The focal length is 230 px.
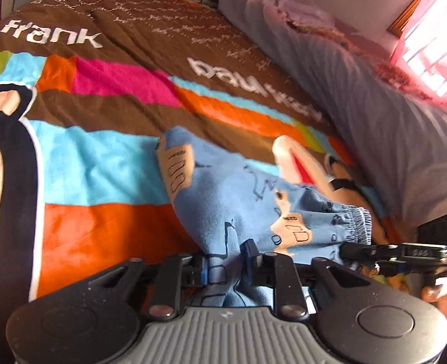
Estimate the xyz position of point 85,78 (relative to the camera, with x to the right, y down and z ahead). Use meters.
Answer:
(-0.174, -0.133, 0.225)

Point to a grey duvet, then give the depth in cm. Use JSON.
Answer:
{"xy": [393, 107], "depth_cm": 40.3}

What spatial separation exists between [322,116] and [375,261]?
498mm

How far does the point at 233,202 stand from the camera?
13.8 cm

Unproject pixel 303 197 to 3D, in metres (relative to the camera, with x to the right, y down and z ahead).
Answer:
(0.077, 0.015, 0.207)

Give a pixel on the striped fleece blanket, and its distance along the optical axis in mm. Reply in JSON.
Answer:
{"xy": [103, 161], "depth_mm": 175}

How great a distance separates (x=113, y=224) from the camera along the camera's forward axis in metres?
0.150

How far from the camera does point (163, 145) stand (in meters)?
0.166

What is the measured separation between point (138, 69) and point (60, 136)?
0.573ft

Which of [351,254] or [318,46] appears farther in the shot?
[318,46]

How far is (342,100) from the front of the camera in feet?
1.728

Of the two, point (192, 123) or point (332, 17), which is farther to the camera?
point (332, 17)

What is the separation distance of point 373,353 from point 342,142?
0.612 metres

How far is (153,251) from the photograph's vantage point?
156mm

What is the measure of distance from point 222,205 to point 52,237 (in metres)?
0.118

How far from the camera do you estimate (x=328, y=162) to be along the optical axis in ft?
1.381

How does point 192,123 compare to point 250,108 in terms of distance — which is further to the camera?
point 250,108

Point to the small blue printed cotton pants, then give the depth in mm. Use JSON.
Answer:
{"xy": [225, 198], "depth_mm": 135}

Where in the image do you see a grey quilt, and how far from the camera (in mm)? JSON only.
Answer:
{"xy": [378, 100], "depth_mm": 436}

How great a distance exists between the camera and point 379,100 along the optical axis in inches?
17.05

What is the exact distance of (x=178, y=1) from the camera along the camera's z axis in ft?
2.511
